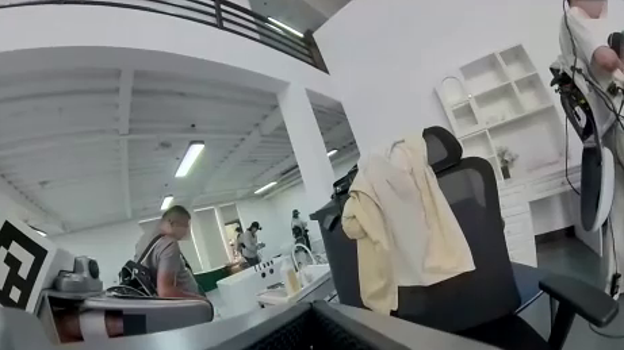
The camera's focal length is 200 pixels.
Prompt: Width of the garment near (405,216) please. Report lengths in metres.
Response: The garment near (405,216): about 0.313 m.

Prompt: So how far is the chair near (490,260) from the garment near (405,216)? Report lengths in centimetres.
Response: Around 31.4 cm.

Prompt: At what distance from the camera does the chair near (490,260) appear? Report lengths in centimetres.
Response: Somewhere near 50.9 cm.

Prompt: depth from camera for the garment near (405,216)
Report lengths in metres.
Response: The garment near (405,216) sits about 0.614 m away.

